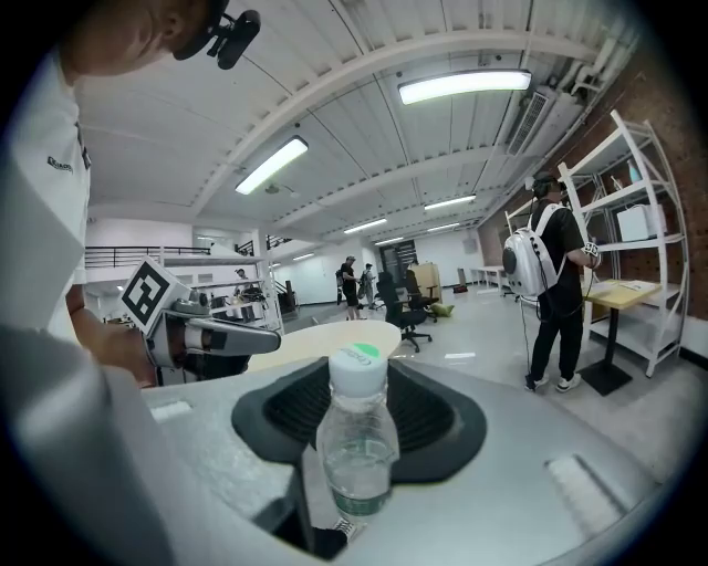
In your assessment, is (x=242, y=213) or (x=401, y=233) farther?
(x=401, y=233)

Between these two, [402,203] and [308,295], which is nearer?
[402,203]

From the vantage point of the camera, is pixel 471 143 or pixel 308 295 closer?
pixel 471 143

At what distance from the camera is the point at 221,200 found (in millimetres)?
2233

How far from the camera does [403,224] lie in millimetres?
4714

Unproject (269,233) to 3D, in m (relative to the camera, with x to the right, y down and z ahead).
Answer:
(-2.151, -1.112, 3.599)

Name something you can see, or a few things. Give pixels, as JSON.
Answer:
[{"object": "clear bottle", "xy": [356, 441]}]

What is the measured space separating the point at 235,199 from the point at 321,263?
3.011 metres

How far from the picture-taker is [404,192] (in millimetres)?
3405

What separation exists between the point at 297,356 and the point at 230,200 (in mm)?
3029

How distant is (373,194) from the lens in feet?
10.751

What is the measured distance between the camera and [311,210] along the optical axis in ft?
10.812

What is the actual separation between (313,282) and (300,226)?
1818mm

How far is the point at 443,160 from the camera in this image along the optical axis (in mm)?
2181

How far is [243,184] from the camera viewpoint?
5.364 feet

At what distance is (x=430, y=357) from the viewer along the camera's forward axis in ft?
6.148

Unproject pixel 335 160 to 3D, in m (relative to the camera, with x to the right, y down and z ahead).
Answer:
(-0.356, -1.740, 2.110)

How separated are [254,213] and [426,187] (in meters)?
3.722
